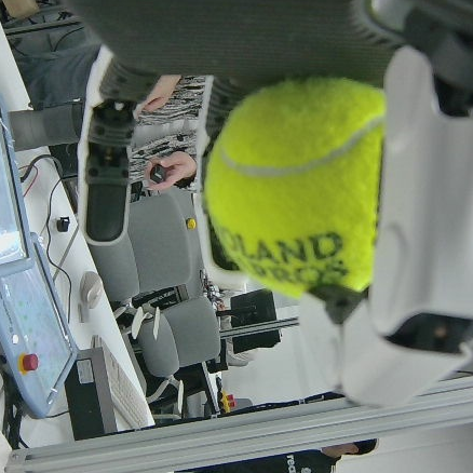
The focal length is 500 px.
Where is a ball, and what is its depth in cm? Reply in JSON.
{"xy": [294, 191], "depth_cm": 11.0}
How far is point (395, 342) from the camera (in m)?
0.083
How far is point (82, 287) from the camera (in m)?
1.267
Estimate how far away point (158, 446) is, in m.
0.676
